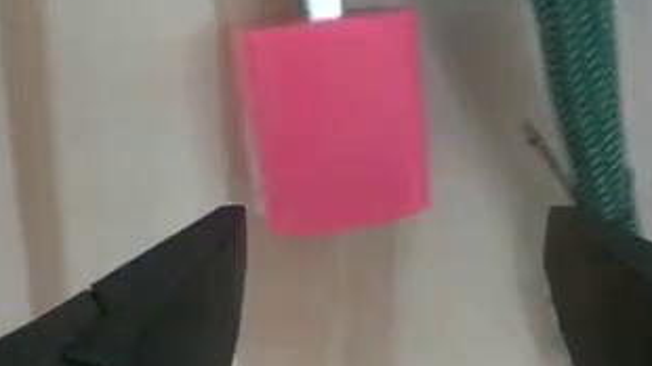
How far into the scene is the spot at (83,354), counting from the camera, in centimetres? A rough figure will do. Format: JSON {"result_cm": 6}
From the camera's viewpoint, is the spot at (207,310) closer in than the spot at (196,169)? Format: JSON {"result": true}
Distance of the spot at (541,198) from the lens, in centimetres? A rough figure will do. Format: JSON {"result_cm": 17}
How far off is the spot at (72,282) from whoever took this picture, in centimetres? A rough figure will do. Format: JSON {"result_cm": 16}
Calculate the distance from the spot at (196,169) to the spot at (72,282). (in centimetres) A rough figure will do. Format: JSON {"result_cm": 4}
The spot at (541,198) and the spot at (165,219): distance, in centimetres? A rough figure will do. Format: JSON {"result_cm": 9}
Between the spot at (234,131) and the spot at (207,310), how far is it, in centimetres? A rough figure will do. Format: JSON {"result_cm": 7}
